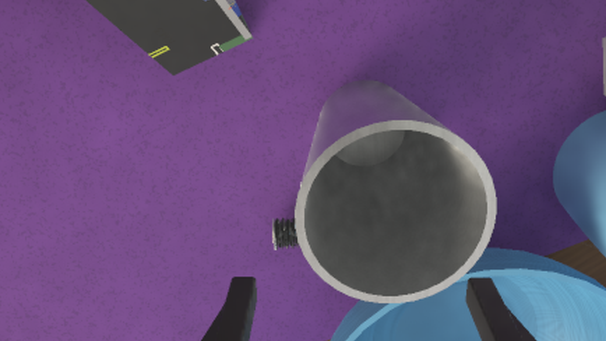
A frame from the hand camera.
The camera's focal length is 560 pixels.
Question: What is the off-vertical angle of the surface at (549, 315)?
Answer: 49°.

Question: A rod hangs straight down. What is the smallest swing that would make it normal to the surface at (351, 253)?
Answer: 85°.

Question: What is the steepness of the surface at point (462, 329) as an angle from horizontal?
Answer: 0°.

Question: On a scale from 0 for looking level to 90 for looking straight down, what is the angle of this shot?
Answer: 69°.

